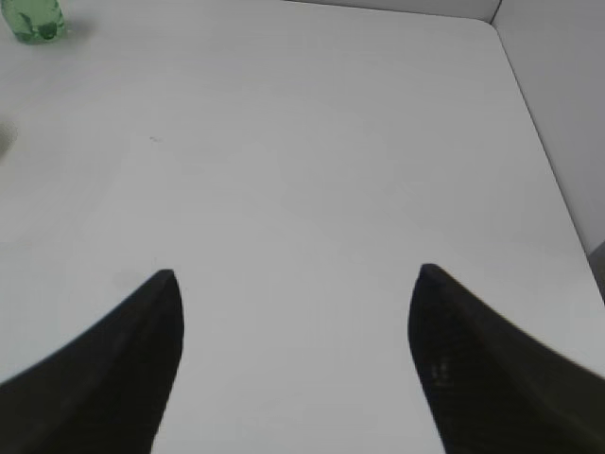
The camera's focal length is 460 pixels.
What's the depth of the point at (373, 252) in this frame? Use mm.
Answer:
Approximately 399 millimeters.
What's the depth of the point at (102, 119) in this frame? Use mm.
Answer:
Approximately 466 millimeters.
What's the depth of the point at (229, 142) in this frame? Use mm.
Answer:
Approximately 461 millimeters.
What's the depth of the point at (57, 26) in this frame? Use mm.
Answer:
Approximately 521 millimeters.
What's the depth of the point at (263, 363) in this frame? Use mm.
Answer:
Approximately 339 millimeters.
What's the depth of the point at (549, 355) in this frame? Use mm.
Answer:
Approximately 81 millimeters.
